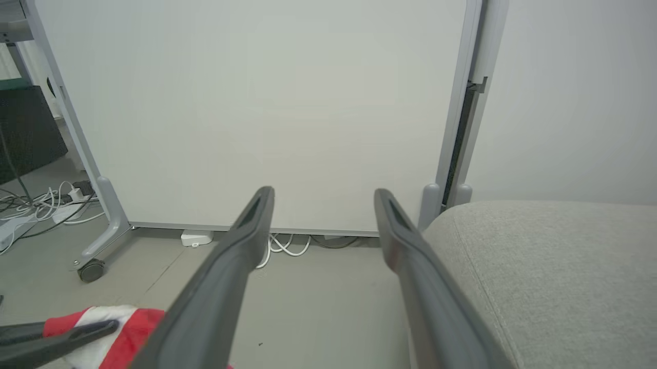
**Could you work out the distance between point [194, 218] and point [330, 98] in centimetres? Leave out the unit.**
55.3

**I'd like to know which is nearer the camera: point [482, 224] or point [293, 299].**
point [482, 224]

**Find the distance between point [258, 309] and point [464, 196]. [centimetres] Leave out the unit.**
58.9

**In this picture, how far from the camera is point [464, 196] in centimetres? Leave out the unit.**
64.3

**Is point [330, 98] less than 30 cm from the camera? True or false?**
false

